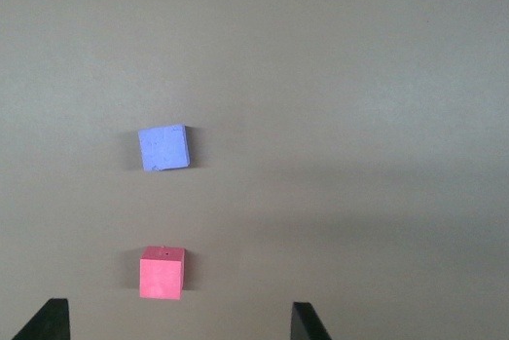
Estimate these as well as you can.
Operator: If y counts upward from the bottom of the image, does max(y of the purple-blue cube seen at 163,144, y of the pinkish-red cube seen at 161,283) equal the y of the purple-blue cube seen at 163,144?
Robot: Yes
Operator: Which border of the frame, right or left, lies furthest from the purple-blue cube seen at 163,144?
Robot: Right
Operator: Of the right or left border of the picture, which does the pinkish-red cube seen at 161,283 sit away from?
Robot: Right
